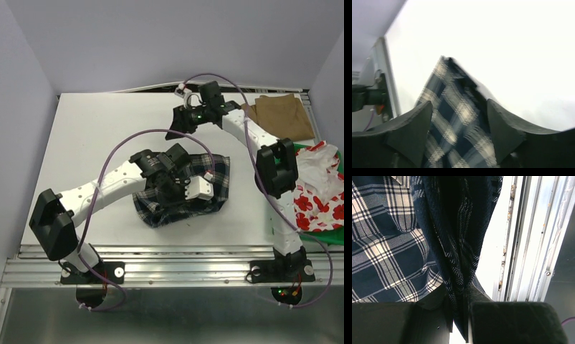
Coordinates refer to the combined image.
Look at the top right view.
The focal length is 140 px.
Between the plaid skirt @ <453, 115> and the surface at <428, 90>, the one more in the foreground is the plaid skirt @ <453, 115>.
Looking at the surface at <426, 72> and the surface at <369, 122>, the one further back is the surface at <369, 122>.
Of the two, the surface at <489, 96> and the surface at <400, 6>, the farther is the surface at <400, 6>.
